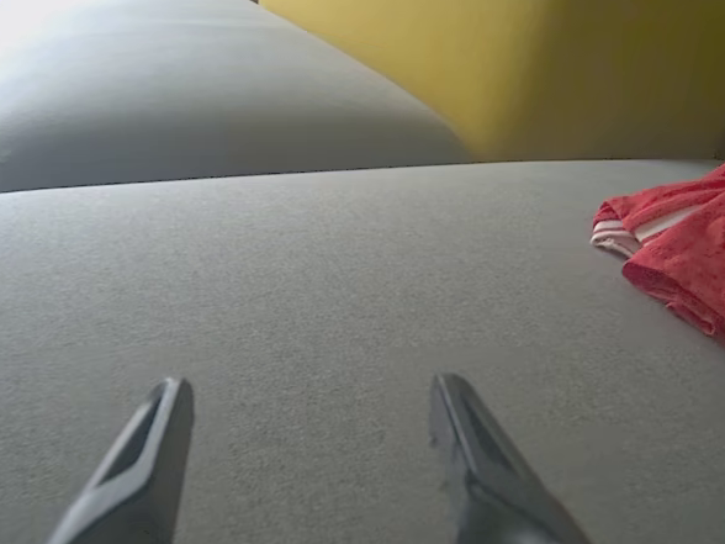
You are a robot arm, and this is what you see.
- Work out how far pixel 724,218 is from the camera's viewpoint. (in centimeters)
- 32.2 cm
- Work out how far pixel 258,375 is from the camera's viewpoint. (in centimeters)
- 23.5 cm
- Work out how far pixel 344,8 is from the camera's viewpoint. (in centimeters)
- 109.4 cm
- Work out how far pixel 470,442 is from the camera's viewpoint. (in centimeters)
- 8.5 cm
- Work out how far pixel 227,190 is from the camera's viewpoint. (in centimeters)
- 40.4 cm
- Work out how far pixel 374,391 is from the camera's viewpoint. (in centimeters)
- 23.7 cm
